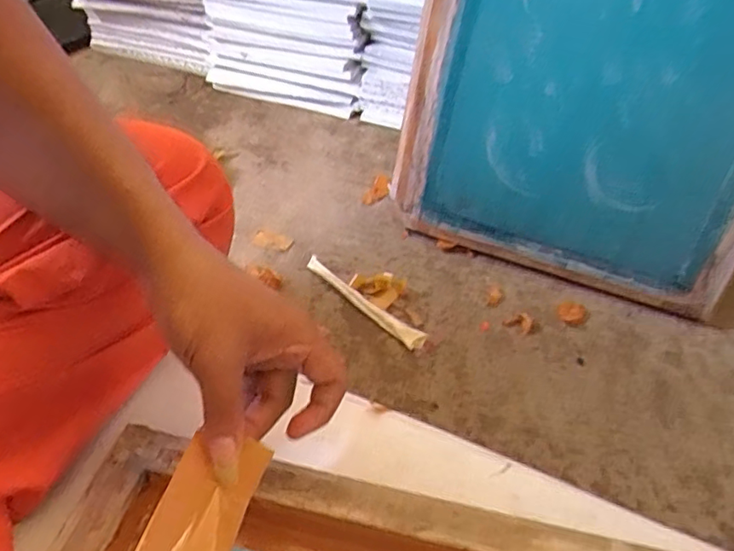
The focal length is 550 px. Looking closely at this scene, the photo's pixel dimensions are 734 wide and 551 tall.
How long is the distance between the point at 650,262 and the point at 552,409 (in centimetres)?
19.6

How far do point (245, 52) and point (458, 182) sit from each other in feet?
1.50

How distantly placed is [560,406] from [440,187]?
11.47 inches

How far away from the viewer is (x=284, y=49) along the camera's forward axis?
2.850 ft

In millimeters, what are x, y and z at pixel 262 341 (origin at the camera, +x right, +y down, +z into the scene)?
(-60, 38, 317)

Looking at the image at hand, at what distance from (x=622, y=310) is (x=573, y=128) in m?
0.20

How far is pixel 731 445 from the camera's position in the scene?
1.610 feet

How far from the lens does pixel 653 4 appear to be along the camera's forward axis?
18.90 inches

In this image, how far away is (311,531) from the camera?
1.178 ft

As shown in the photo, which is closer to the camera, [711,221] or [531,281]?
[711,221]

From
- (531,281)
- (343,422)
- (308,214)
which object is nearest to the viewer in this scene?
(343,422)

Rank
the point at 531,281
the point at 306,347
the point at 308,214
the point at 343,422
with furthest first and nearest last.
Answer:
1. the point at 308,214
2. the point at 531,281
3. the point at 343,422
4. the point at 306,347

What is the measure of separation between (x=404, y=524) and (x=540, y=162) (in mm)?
414

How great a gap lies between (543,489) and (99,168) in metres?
0.36

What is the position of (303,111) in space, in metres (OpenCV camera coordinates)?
(-0.105, -0.269, 0.903)

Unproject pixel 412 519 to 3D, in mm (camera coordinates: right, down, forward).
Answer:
(28, 151, 341)

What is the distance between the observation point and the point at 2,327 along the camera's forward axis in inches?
13.63

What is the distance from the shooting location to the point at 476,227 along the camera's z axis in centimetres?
64.8

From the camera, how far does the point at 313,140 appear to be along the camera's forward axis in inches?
32.86

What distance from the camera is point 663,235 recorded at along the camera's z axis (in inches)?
22.14

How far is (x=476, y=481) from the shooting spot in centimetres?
40.0

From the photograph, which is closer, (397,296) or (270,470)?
(270,470)

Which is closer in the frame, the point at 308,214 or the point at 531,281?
the point at 531,281
